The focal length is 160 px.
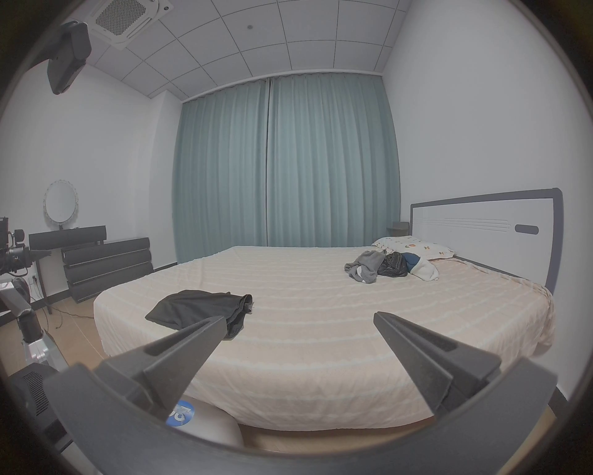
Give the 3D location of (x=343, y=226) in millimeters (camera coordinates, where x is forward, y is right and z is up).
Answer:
(1893, 569, 134)

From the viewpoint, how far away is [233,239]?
2068 mm

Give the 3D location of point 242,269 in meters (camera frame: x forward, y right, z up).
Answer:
(0.921, -0.321, -0.185)

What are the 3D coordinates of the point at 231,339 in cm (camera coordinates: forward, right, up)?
(34.1, -16.1, -25.2)

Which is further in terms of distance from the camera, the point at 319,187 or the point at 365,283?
the point at 319,187

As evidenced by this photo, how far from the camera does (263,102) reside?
1.826 meters

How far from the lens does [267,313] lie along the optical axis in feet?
1.549

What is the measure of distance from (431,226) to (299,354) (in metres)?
1.528

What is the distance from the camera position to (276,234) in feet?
6.509

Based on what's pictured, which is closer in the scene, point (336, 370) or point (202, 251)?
point (336, 370)

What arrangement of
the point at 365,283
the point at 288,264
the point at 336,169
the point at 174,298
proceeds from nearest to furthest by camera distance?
the point at 174,298 → the point at 365,283 → the point at 288,264 → the point at 336,169

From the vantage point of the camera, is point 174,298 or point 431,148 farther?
point 431,148

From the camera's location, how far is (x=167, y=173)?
199.7 centimetres

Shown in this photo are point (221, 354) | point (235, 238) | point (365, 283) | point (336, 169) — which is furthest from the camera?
point (235, 238)

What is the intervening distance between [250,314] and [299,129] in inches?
83.77

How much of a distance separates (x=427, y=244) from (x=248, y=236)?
75.11 inches

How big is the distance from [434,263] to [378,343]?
87.3 cm

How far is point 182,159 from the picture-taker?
2065 millimetres

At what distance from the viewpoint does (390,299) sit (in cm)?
51.2

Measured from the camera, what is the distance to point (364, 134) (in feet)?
5.695

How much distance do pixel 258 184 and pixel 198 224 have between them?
108.6 cm

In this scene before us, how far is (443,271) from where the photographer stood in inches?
26.97

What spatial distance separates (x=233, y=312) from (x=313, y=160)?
73.79 inches
